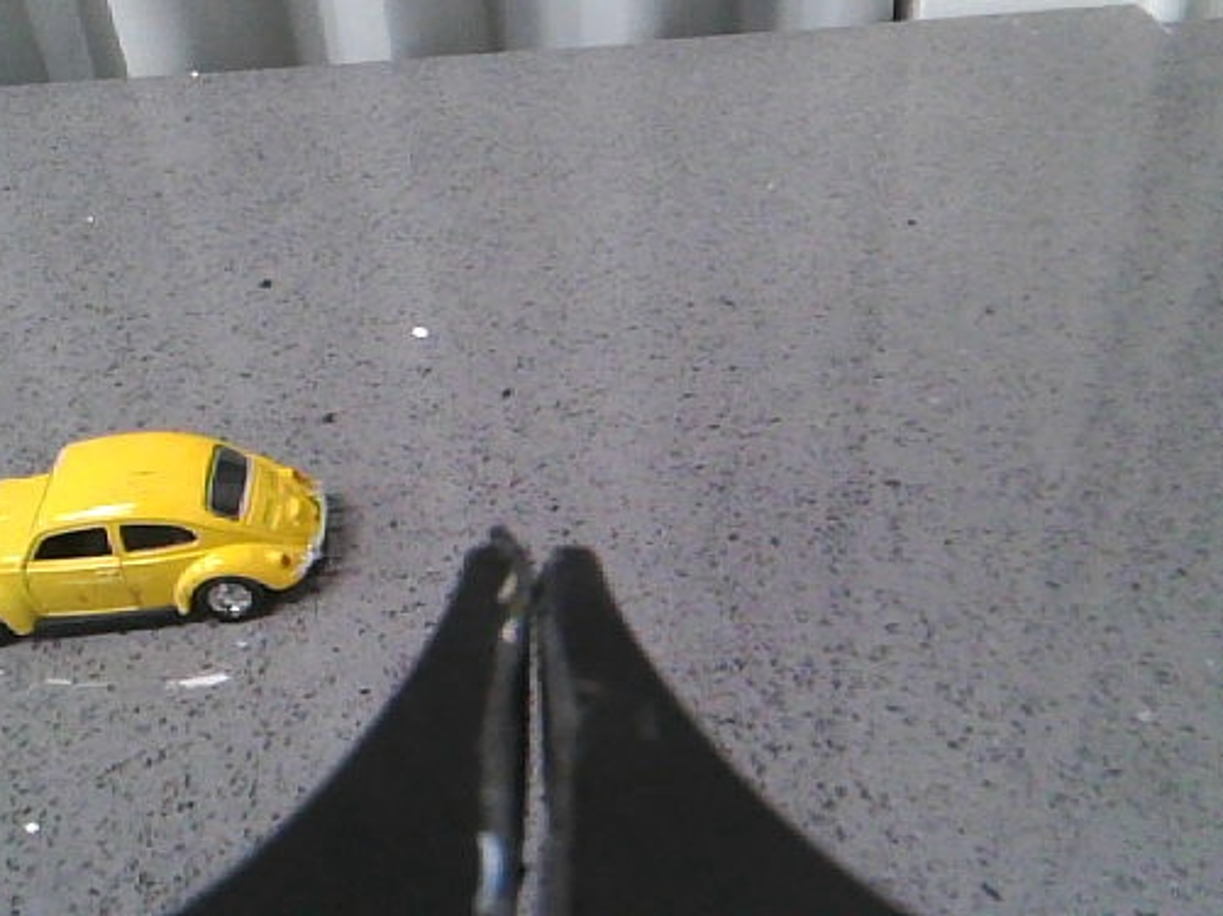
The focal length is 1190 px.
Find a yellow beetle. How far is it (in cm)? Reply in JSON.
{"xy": [189, 523], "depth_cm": 31.8}
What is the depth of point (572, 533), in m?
0.35
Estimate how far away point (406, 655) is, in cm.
31.6
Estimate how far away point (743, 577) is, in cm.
32.8
